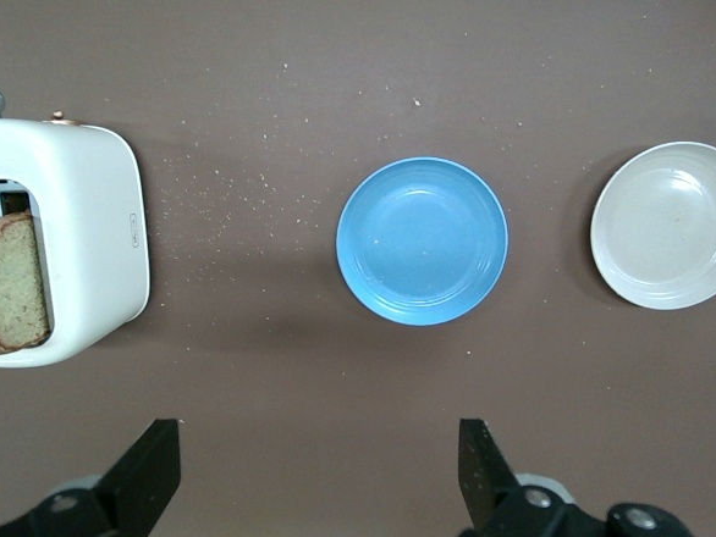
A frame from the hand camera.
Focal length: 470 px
### Suppose the image is cut down the middle and the two halves trade places. Would the toaster then sit in the right-hand half?
yes

### Would a gripper nudging the toaster straight to the image's closest side edge push it right or left?
left

